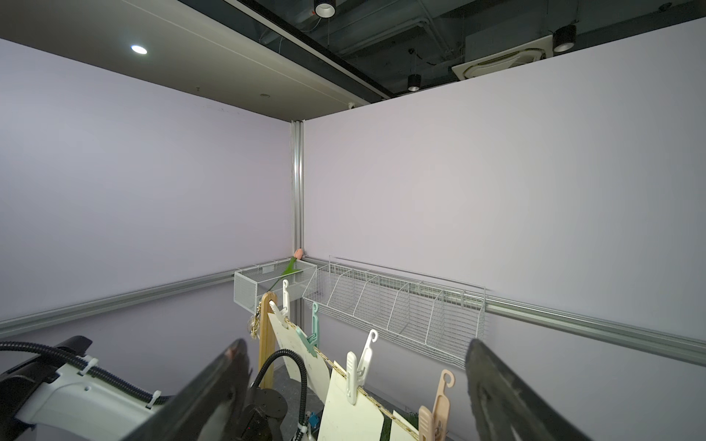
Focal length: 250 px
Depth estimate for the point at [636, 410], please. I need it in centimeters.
roughly 49.3 centimeters
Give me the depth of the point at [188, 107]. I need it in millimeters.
roughly 780 millimeters
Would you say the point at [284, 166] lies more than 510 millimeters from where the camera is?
yes
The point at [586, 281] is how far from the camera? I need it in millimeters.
roughly 527 millimeters
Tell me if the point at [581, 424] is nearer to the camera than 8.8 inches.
no
